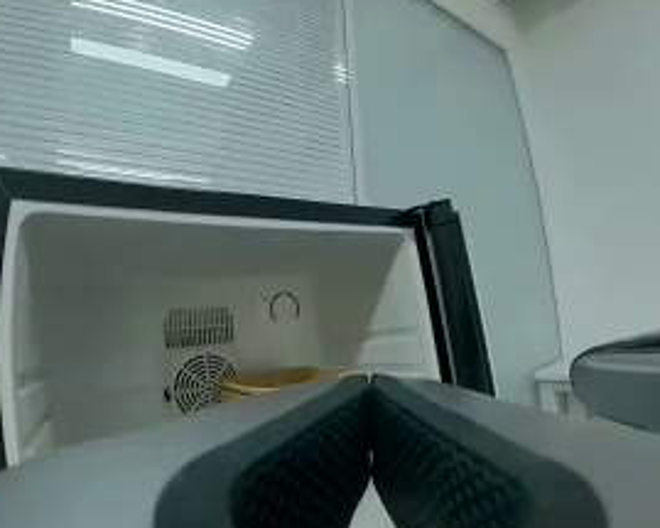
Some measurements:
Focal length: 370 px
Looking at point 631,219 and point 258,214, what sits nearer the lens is point 258,214.
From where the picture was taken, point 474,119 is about one hundred thirty-six centimetres away.
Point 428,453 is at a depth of nine centimetres.
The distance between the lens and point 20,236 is twenty-two centimetres.
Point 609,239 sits one hundred forty centimetres from the camera.
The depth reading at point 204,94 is eighty centimetres.
